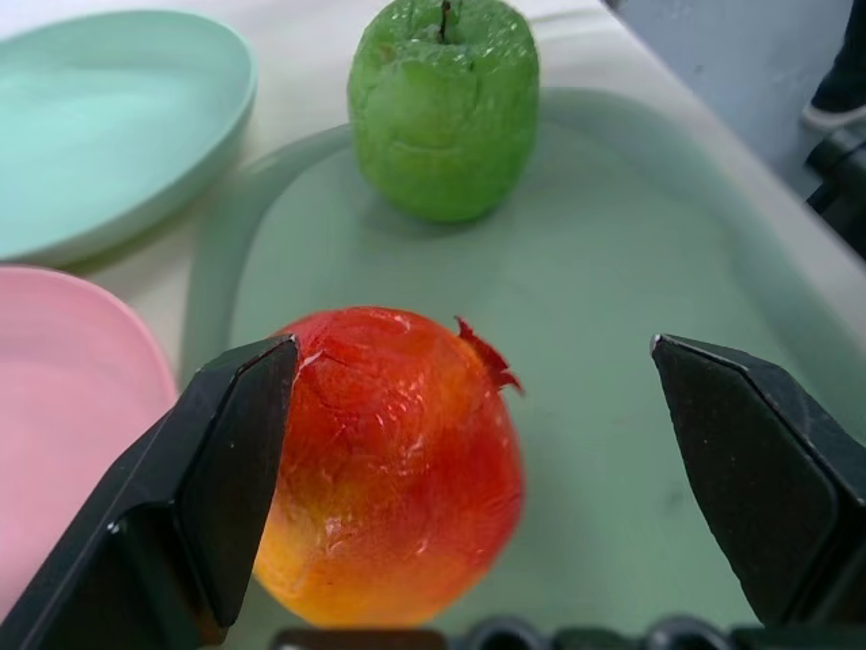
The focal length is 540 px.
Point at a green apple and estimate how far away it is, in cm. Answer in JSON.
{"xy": [445, 102], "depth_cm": 15.3}
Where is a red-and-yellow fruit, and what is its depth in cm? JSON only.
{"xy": [390, 462], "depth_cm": 10.0}
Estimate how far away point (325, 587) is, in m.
0.099
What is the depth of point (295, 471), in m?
0.101
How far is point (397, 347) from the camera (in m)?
0.114
